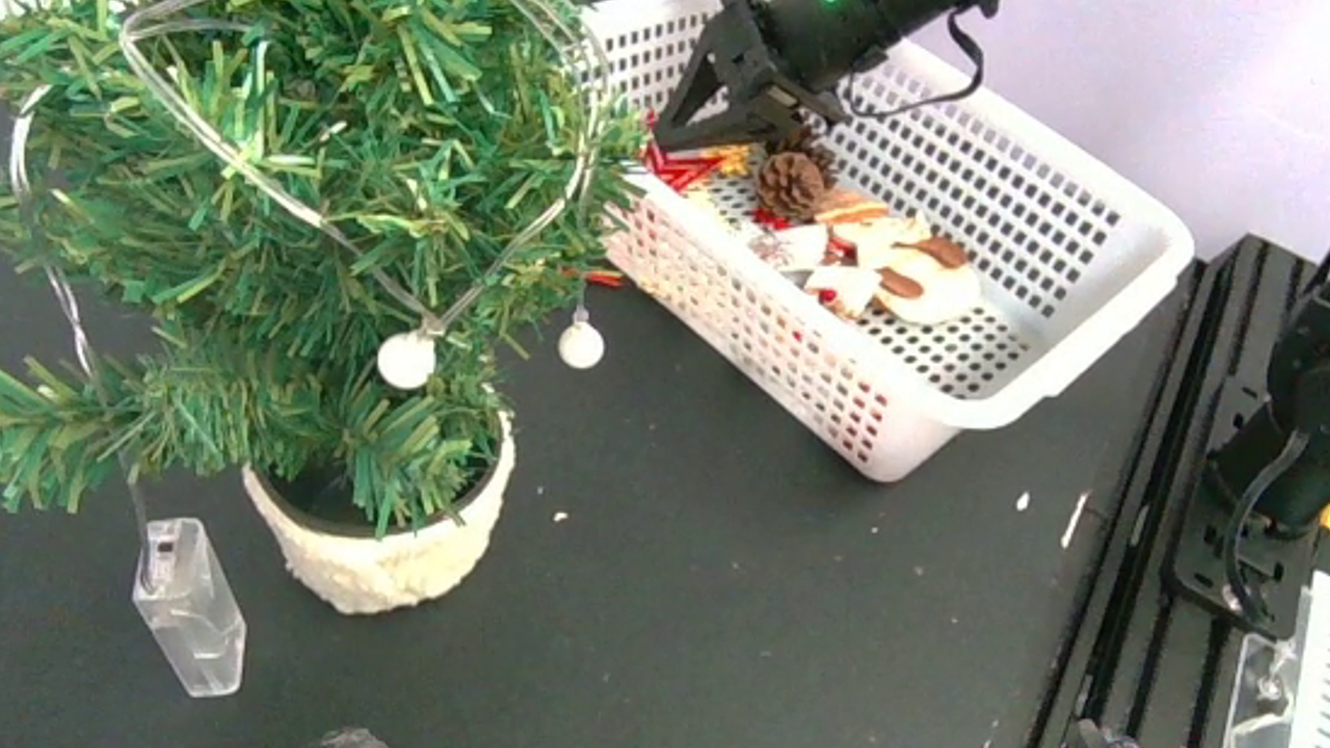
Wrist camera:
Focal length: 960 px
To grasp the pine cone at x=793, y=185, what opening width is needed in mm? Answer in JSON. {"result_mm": 41}
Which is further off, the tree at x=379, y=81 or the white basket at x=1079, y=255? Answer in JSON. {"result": "white basket"}
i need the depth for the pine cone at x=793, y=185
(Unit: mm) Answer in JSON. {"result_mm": 613}
